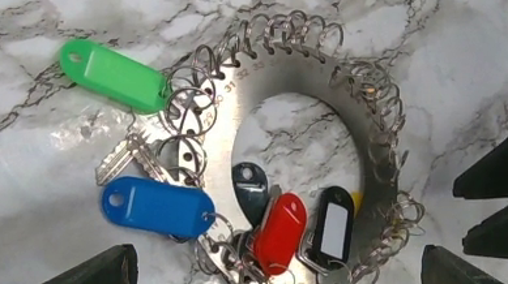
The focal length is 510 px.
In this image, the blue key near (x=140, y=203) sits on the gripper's left.
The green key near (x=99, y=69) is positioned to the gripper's left.
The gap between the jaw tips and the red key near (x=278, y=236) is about 10 centimeters.
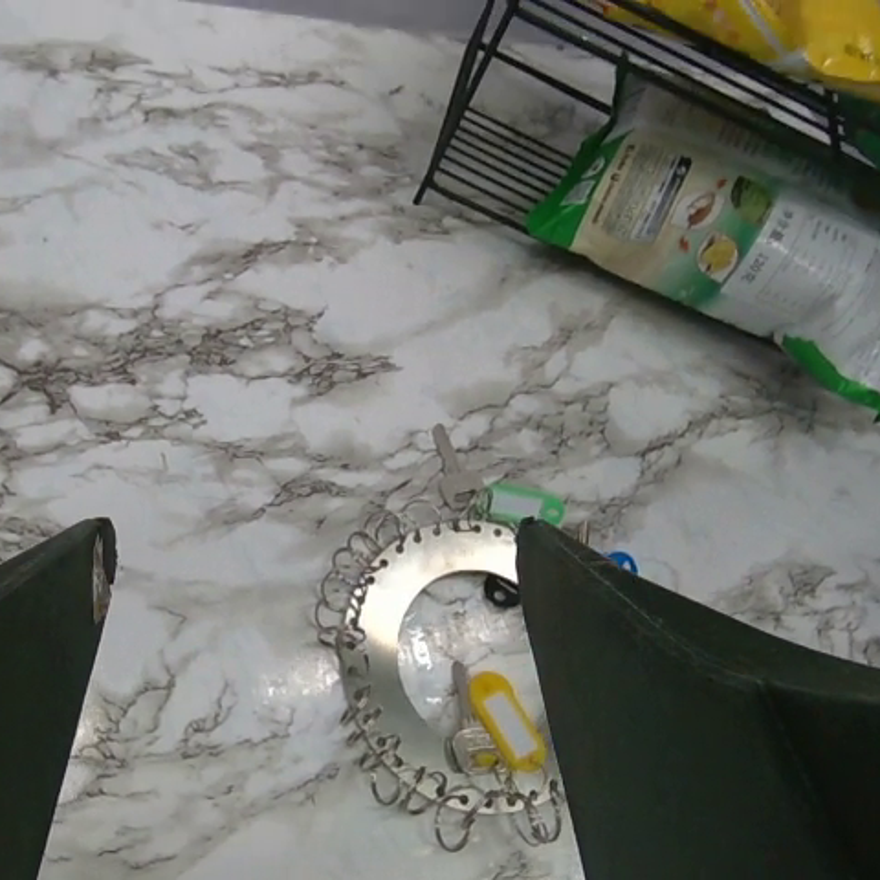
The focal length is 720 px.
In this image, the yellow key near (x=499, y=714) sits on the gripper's right.
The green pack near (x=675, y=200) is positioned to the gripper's right.
